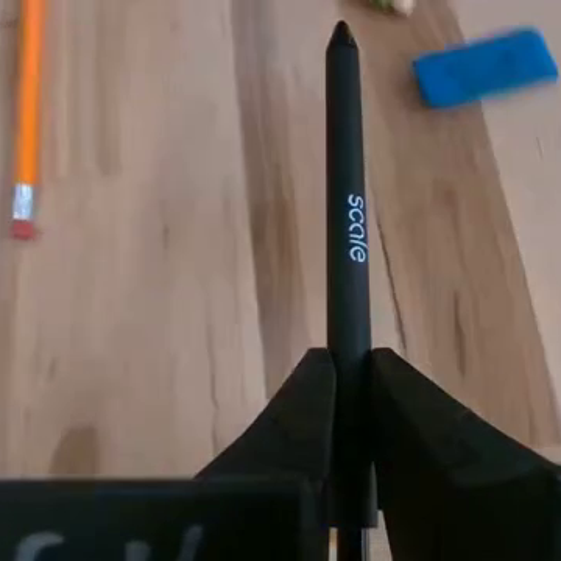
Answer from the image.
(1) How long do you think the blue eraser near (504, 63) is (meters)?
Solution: It's about 0.047m long.
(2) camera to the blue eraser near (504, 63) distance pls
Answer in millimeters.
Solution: About 178mm.
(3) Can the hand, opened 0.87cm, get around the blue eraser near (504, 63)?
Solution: No.
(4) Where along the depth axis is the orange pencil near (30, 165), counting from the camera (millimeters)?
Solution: Its depth is about 192mm.
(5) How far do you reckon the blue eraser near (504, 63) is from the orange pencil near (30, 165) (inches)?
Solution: Best guess: 7.0in.
